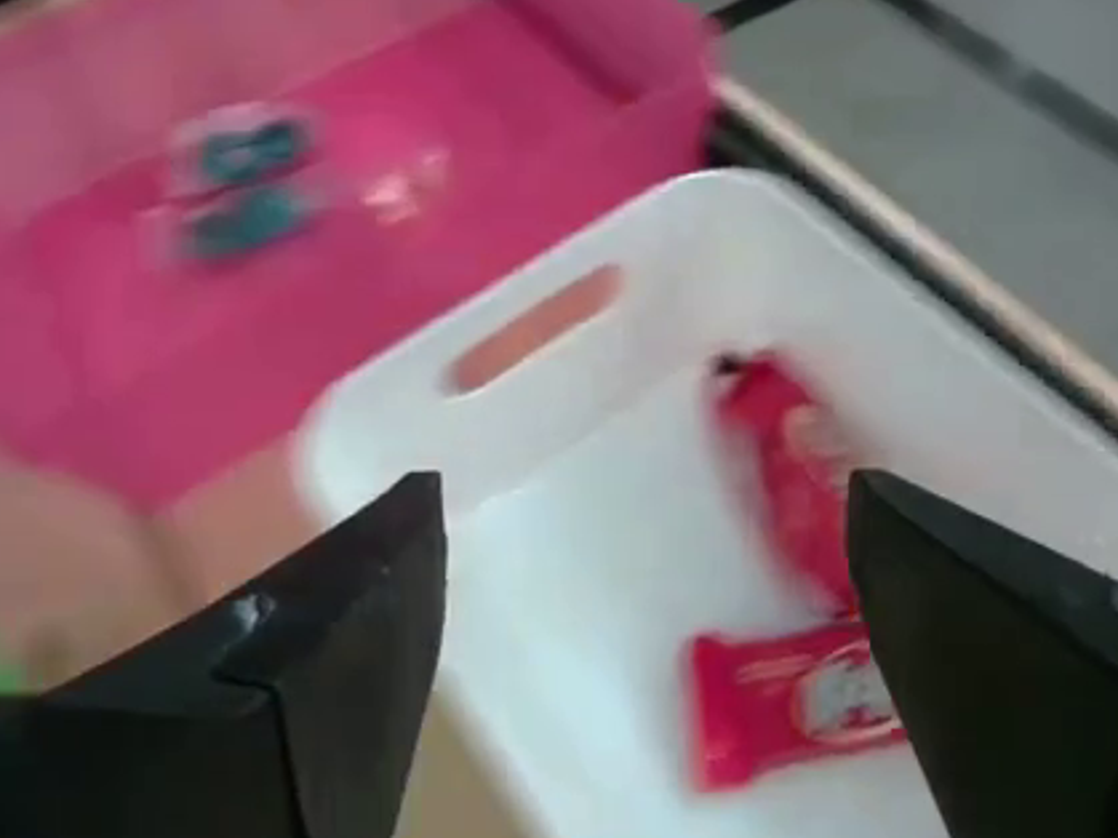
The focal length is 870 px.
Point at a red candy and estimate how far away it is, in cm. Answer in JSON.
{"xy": [791, 695], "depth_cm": 22.0}
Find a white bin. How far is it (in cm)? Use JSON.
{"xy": [607, 564], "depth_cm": 25.6}
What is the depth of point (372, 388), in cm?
20.4
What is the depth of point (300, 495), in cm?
28.1
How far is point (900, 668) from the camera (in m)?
0.095
